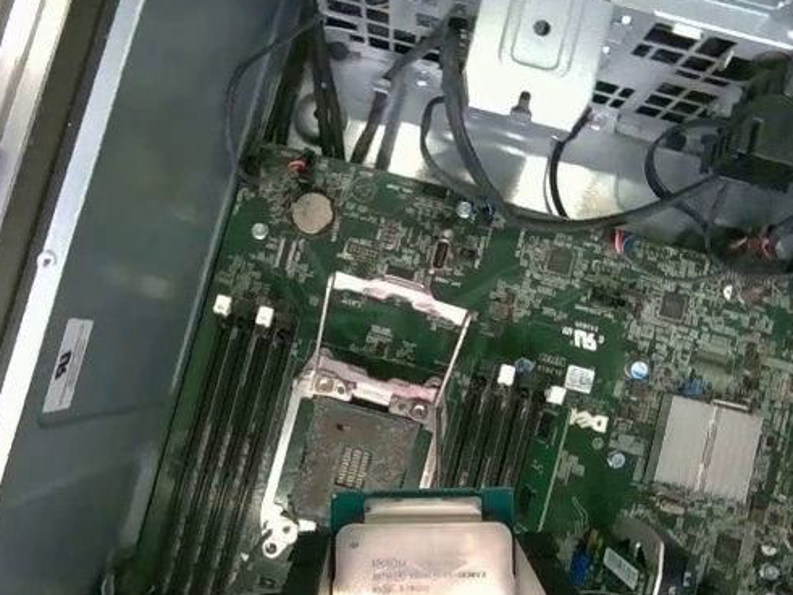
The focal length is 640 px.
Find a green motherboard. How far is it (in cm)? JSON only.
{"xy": [614, 393], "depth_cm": 30.8}
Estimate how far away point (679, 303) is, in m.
0.310
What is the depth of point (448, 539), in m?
0.154
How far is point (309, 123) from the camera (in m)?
0.335
